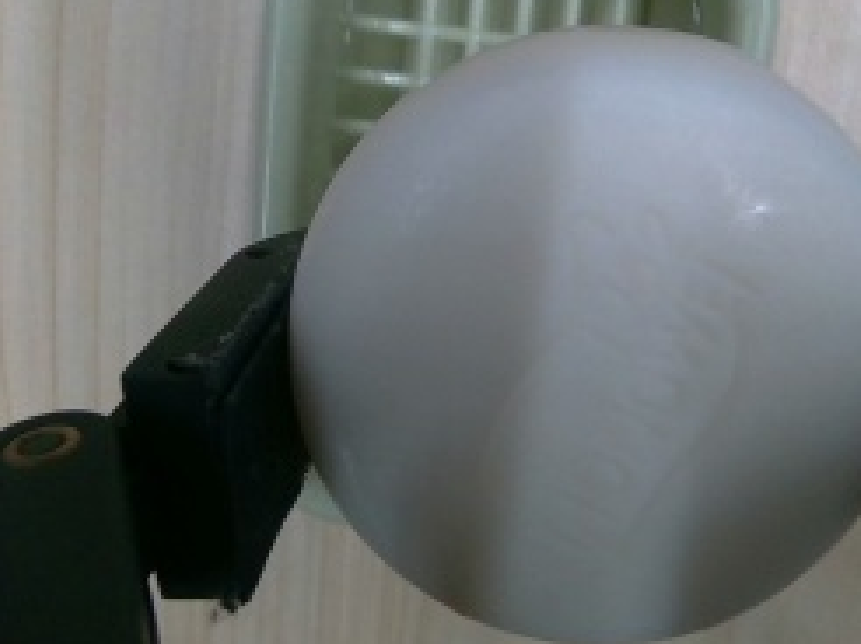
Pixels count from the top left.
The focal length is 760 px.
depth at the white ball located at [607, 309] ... 7 cm
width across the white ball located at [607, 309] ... 6 cm
